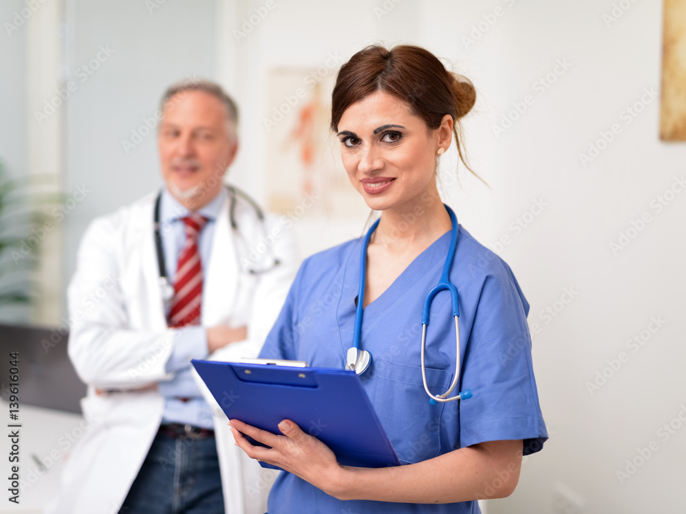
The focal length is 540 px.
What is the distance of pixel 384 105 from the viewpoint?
100 centimetres

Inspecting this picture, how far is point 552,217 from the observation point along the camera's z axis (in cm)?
170

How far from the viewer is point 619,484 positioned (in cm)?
145

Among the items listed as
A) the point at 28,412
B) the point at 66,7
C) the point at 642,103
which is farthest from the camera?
the point at 66,7

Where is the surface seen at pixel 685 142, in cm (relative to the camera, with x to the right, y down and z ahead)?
(77, -26, 122)

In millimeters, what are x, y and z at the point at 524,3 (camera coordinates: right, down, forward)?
(606, -848, 1818)

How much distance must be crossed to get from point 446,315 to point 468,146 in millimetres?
1067

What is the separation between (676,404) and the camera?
1270mm

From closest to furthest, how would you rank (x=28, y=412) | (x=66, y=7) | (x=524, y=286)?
(x=524, y=286) < (x=28, y=412) < (x=66, y=7)

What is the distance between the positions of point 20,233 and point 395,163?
264 cm

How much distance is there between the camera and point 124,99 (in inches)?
124

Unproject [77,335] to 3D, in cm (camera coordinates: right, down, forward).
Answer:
(-78, 23, 160)

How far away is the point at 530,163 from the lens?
179 centimetres

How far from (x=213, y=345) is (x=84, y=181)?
1944mm

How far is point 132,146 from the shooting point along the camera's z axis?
10.5 feet

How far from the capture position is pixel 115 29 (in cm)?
312

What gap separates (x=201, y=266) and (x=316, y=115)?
176 cm

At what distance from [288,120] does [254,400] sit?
2.61 m

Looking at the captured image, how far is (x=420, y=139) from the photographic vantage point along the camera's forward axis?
100 centimetres

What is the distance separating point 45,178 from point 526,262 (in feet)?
8.30

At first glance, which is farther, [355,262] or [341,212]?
[341,212]

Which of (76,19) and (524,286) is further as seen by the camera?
(76,19)
